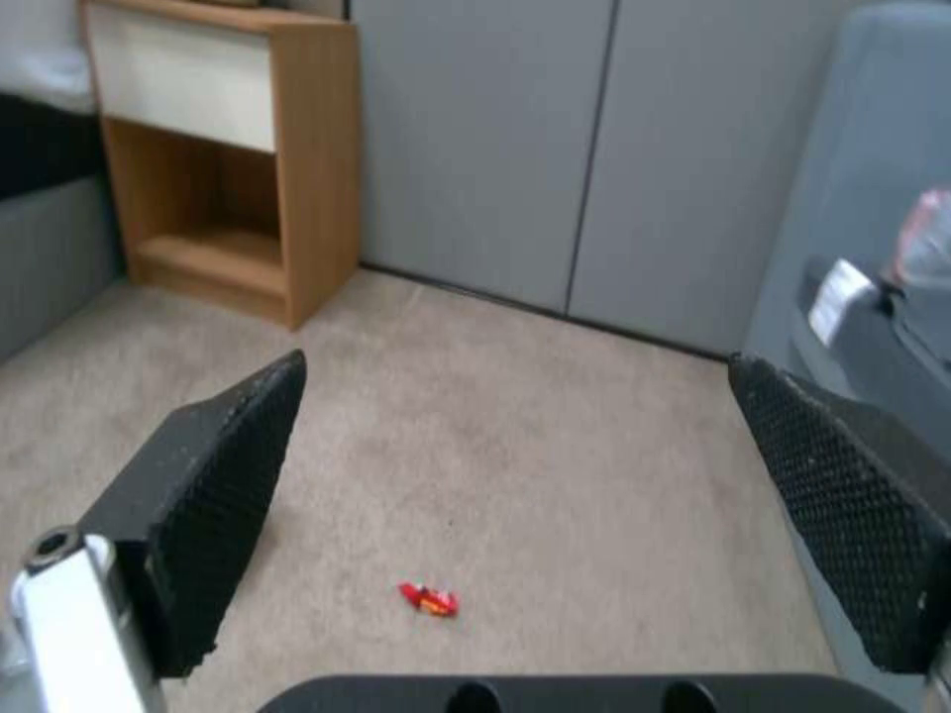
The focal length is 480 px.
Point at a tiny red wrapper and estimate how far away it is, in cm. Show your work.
Position in the image: (428, 599)
Edge pixels: (400, 592), (459, 608)
Size in pixels = sqrt((459 - 400)**2 + (608 - 592)**2) = 61 px
Actual size ~ 7.5 cm
Distance from the camera = focal length * actual size / size in pixels = 480 * 7.5 / 61 = 59.0 cm
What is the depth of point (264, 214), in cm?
125.9
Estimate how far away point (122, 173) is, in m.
0.974
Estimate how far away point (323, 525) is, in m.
0.676
